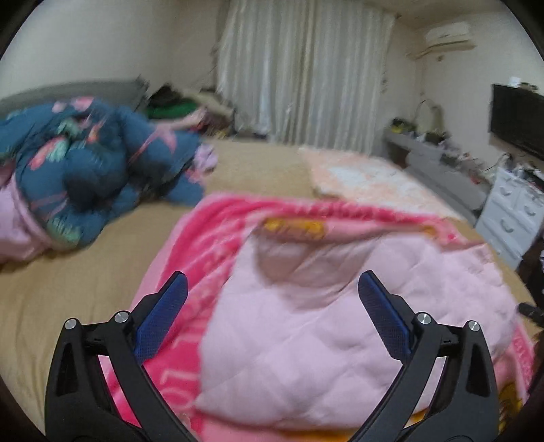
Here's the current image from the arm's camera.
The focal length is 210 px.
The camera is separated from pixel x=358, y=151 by 2580 mm.
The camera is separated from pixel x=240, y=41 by 1873 mm.
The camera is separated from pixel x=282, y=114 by 2324 mm.
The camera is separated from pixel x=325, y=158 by 1296 mm.
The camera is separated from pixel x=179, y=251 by 414 mm.
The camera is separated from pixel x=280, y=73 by 2081 mm.
